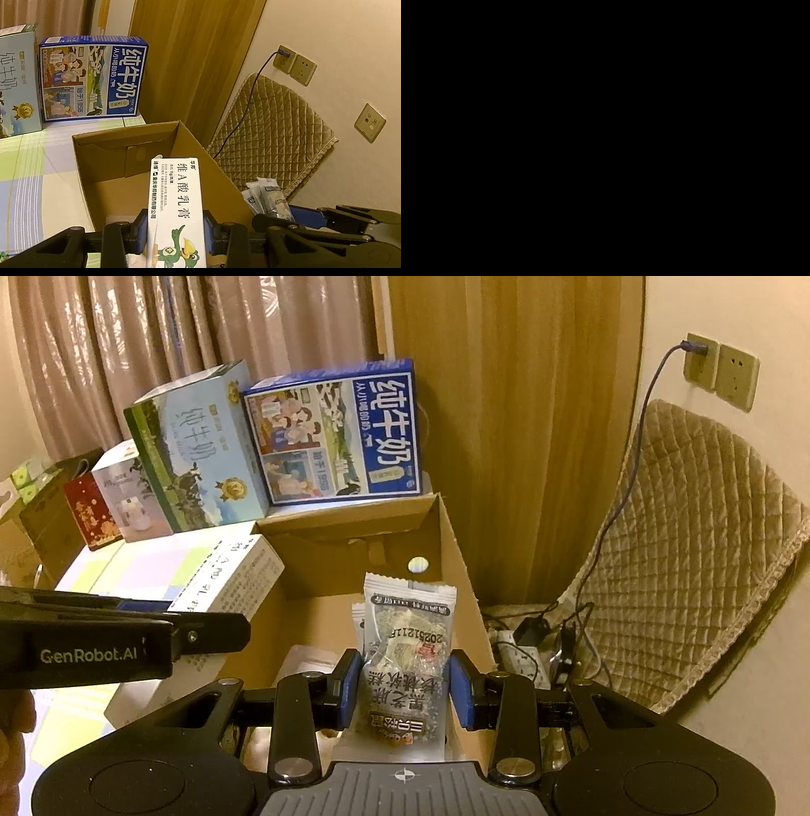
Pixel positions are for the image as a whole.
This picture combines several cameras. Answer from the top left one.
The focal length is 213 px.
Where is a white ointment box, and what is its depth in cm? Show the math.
Pixel: (175, 207)
Opposite edges: (148, 216), (203, 214)
Apparent size = √((203 - 148)² + (216 - 214)²) = 55 px
Real size ≈ 3.7 cm
Depth = focal length · real size / apparent size = 213 · 3.7 / 55 = 14.3 cm
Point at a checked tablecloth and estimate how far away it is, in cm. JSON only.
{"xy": [26, 181], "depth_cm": 36.7}
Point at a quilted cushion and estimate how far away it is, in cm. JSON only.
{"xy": [275, 133], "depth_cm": 67.5}
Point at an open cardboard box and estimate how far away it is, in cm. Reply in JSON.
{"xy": [128, 164], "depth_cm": 42.3}
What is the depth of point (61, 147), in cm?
46.2
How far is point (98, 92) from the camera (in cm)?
51.7
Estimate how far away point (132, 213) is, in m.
0.391
